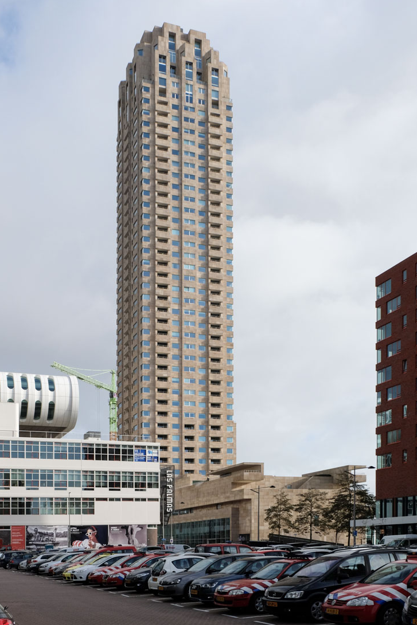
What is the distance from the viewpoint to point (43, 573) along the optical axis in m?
52.1

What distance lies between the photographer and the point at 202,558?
3156 centimetres

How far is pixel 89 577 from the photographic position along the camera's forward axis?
3924 cm

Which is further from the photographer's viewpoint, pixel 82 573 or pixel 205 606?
pixel 82 573

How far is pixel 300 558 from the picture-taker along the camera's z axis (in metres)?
26.9

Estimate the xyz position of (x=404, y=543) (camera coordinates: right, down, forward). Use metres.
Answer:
(13.24, 15.61, 52.52)

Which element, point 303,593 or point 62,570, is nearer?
point 303,593

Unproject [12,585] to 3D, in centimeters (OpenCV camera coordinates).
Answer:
(-1036, 1442, 4109)

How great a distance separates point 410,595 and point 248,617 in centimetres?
693

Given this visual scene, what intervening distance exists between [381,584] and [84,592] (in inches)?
736

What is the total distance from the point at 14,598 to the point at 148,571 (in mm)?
5668

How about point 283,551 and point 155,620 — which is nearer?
point 155,620

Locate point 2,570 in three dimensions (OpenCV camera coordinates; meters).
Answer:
(-16.88, 21.10, 63.58)

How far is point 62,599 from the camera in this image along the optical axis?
1218 inches

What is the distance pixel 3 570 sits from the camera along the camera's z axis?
204ft

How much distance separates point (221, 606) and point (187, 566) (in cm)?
446

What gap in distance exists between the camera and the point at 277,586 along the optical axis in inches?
905

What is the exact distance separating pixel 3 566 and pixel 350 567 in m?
52.0

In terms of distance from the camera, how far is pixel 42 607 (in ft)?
91.4

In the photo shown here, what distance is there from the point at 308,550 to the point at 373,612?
11270mm

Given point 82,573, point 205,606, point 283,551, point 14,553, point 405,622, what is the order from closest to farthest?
point 405,622 → point 205,606 → point 283,551 → point 82,573 → point 14,553

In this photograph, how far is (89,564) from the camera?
137ft

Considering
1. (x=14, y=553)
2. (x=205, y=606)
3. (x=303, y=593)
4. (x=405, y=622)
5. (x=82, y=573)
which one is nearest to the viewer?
(x=405, y=622)
